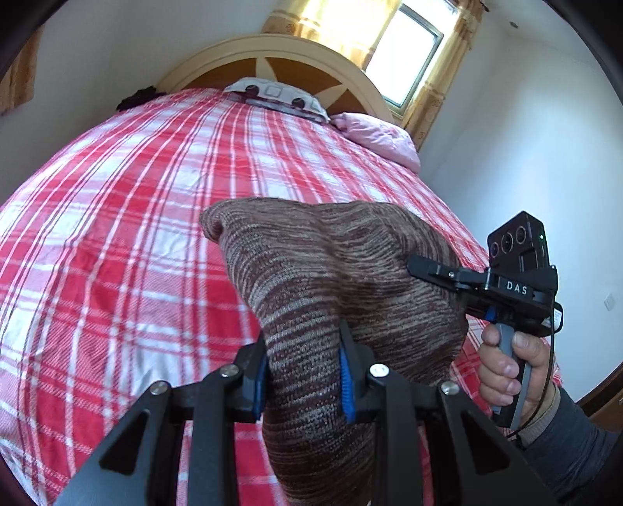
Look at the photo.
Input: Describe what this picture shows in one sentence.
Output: A black gripper holds a brown striped knit item over a bed with a red-and-white checked cover, while a hand on the right grips a black device labelled DAS.
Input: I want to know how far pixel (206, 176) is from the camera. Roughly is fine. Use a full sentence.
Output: In this image, the depth of pixel (206, 176) is roughly 37 cm.
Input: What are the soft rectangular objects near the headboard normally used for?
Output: They are pillows, used to support the head while resting or sleeping.
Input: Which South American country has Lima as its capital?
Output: Peru
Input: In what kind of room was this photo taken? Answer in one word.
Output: Bedroom
